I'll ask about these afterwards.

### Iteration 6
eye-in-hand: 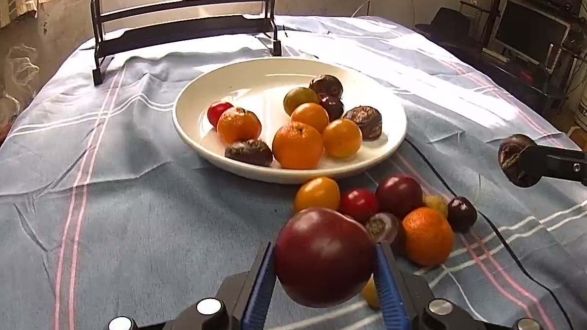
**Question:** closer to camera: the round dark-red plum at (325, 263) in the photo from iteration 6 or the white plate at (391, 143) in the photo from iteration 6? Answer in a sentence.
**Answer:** The round dark-red plum is nearer the lens.


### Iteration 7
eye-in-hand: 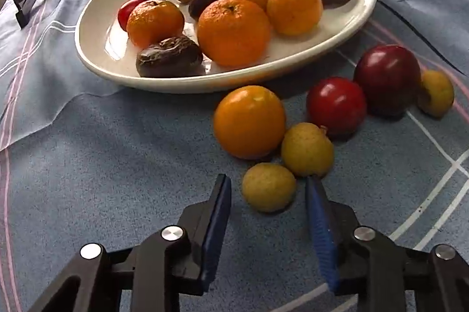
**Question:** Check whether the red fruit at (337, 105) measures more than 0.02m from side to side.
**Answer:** Yep.

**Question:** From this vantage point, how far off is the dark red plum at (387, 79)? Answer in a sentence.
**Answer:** It's 0.129m away.

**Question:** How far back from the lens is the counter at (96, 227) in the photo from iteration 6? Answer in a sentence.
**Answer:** It's about 0.197m away.

